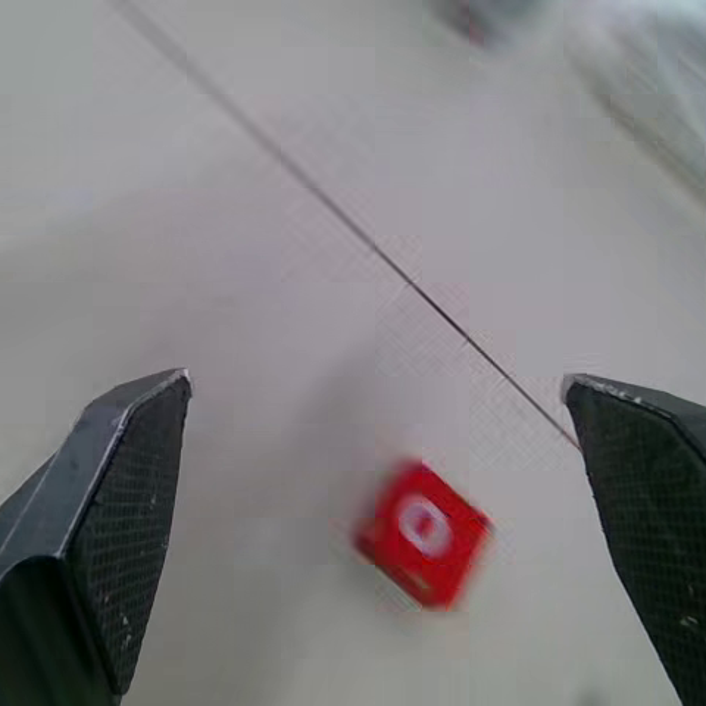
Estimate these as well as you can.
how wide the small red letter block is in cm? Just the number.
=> 3
